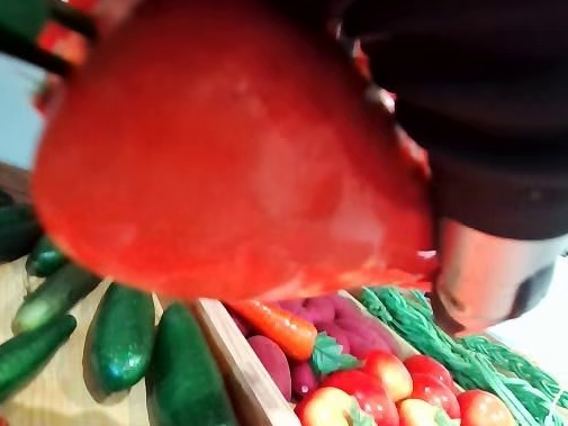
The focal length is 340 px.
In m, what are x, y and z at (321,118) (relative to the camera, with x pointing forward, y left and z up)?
(0.070, -0.008, 0.020)

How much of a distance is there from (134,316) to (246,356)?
10.0 centimetres

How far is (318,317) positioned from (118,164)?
0.37m

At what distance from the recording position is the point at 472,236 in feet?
0.26

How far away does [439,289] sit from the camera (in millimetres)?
99

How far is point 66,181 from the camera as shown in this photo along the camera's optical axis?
3.04 inches

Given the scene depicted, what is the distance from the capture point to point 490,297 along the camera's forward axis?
9.1cm

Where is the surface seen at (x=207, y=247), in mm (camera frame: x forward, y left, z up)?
(82, 19, -8)

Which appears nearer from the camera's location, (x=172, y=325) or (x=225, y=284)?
(x=225, y=284)

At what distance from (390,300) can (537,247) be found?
0.43 m

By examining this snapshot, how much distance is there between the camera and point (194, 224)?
79 mm

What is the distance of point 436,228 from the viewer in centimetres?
8.8

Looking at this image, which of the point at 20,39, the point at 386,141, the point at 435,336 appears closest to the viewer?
the point at 20,39

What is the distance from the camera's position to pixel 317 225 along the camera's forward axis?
85mm

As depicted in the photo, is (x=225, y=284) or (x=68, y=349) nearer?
(x=225, y=284)

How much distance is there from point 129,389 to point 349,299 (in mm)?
303

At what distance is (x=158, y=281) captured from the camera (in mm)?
85

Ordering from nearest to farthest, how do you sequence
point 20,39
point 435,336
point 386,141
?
1. point 20,39
2. point 386,141
3. point 435,336

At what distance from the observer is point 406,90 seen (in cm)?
6.5

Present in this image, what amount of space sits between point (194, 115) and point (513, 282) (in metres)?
0.09

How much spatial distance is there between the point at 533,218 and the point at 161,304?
0.33 metres

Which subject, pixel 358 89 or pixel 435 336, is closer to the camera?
pixel 358 89

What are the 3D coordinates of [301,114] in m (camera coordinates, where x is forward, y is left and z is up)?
(0.069, -0.004, 0.020)
